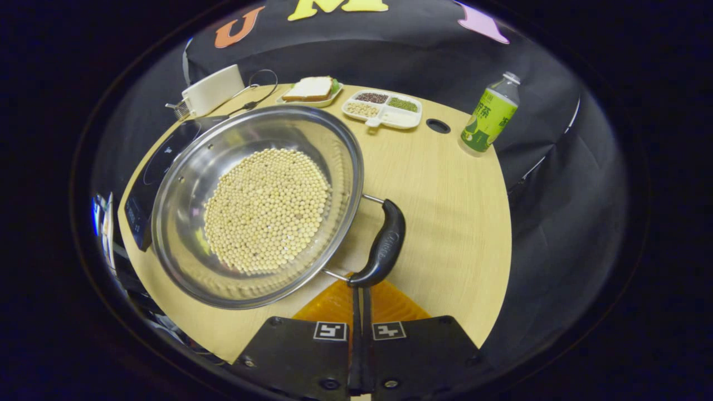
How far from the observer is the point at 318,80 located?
1.176 feet

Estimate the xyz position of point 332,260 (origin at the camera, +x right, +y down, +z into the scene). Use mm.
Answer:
(-27, 69, 185)

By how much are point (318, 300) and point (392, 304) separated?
0.156ft

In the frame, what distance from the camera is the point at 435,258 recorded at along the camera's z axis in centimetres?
18.7

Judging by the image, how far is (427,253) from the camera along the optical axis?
19.0 cm

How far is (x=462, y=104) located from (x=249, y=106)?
0.66 meters

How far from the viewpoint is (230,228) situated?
18.3 centimetres

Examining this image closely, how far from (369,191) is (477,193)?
17.1 centimetres

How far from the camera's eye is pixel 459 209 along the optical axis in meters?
0.22

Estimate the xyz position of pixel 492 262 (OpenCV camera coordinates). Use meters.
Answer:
(0.180, 0.088, 0.180)

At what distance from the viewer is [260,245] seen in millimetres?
177

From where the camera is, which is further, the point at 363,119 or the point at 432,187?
the point at 363,119

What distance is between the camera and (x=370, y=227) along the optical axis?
205mm

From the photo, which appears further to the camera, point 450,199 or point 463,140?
point 463,140

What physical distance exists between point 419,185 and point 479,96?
51.3 cm

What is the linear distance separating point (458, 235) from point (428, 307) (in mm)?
108

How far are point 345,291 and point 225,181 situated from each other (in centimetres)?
23.2

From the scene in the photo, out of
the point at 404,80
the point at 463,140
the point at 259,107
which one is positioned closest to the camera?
the point at 463,140

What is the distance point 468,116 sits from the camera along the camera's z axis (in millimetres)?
373

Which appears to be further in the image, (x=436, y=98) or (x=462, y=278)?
(x=436, y=98)

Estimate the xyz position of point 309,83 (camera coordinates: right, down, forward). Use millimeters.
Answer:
(-125, -354, 348)

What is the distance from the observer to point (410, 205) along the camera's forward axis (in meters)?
0.22

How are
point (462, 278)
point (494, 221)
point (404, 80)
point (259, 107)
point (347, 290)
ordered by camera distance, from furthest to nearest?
point (404, 80) > point (259, 107) > point (494, 221) > point (462, 278) > point (347, 290)
